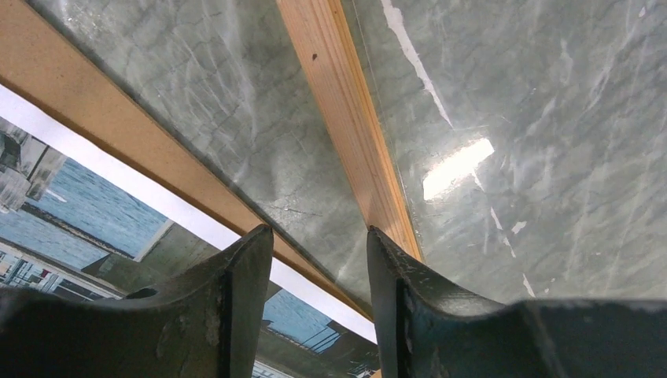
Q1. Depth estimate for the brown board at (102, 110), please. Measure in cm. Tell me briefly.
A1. The brown board at (102, 110) lies at roughly 13.3 cm from the camera.

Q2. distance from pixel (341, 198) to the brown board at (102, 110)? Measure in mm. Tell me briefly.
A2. The direct distance between pixel (341, 198) and the brown board at (102, 110) works out to 107 mm.

